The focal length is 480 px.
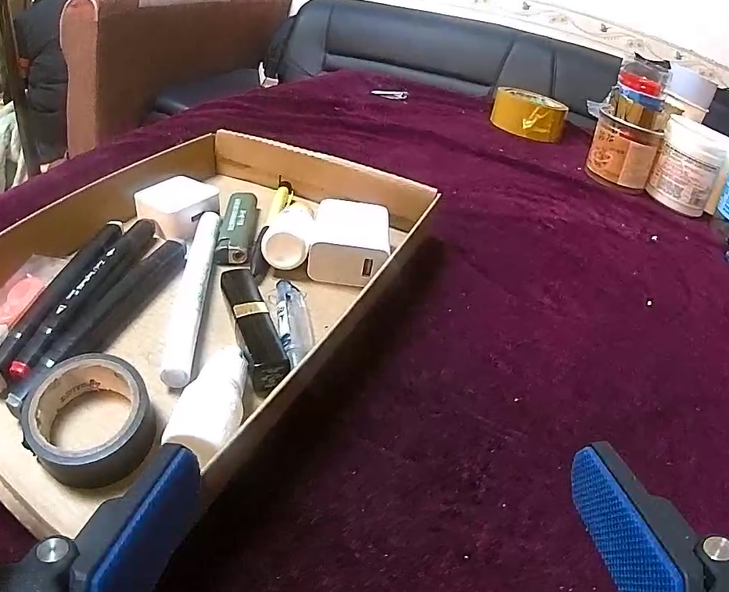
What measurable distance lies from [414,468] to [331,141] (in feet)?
1.24

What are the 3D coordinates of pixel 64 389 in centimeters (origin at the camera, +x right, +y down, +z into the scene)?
(-13.4, 4.0, 18.4)

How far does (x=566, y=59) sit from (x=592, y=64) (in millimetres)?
89

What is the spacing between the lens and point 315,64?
1.60 meters

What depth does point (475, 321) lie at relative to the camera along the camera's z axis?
0.28 meters

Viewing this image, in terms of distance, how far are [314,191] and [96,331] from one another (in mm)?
202

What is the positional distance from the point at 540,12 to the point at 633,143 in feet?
4.38

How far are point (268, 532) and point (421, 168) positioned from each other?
0.38 metres

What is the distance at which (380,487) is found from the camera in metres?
0.18

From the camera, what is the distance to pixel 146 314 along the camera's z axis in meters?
0.24

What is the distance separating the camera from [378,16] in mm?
1509

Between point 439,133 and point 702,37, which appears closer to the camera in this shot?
point 439,133

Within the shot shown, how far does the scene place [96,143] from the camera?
1.26 metres

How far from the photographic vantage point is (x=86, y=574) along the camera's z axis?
0.198 ft

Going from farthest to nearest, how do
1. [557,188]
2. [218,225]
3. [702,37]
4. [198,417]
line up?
[702,37] > [557,188] > [218,225] > [198,417]

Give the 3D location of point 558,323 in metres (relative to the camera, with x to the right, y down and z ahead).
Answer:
(0.120, 0.017, 0.285)

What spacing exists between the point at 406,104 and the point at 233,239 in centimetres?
45.9

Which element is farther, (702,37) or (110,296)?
(702,37)

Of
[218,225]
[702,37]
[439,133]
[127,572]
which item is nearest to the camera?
[127,572]

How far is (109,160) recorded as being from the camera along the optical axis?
39.2cm

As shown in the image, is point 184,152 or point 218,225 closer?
point 218,225

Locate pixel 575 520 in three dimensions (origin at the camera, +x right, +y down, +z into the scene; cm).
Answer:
(8.9, 9.5, 17.5)

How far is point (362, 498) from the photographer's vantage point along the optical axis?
0.18 m
